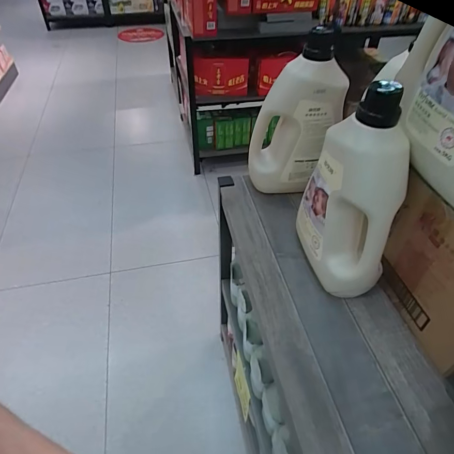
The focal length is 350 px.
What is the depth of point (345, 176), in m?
0.522
